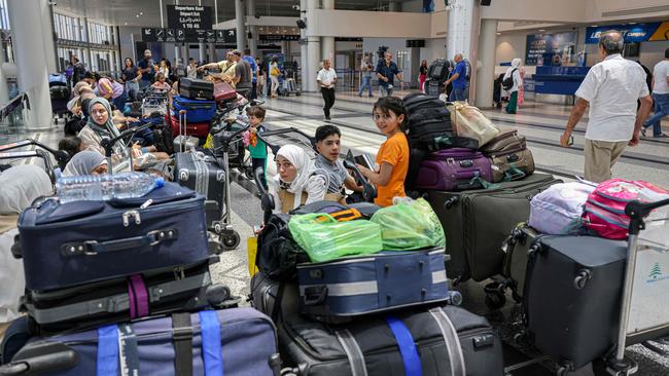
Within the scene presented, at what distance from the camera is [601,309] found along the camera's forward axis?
2.11 meters

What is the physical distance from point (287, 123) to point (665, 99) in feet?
26.1

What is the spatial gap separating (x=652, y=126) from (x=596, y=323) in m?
12.2

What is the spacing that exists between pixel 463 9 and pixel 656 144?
637cm

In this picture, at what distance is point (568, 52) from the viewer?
21953 millimetres

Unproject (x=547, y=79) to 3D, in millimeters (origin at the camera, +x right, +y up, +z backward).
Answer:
(7516, 3840, -18703)

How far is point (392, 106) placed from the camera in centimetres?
342

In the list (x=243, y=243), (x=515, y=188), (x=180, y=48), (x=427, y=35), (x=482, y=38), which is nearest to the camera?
(x=515, y=188)

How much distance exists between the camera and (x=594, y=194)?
2438 millimetres

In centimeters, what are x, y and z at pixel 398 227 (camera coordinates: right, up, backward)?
(26, -16, -216)

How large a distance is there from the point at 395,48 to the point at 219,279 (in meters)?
29.0

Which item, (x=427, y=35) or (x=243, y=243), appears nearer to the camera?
(x=243, y=243)

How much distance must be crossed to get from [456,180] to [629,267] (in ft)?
4.66

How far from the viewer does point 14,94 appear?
12.2 metres

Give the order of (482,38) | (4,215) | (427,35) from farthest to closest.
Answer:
1. (427,35)
2. (482,38)
3. (4,215)

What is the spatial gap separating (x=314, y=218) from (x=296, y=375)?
67 cm

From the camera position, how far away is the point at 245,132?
19.7 ft

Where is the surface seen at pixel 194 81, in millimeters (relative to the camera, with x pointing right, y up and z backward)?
(-1680, 1274, -6324)

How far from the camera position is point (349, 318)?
6.68ft

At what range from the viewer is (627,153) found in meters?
8.52

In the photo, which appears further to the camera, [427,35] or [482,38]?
[427,35]

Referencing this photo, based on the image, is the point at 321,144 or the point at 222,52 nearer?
the point at 321,144

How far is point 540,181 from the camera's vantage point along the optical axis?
3.66m
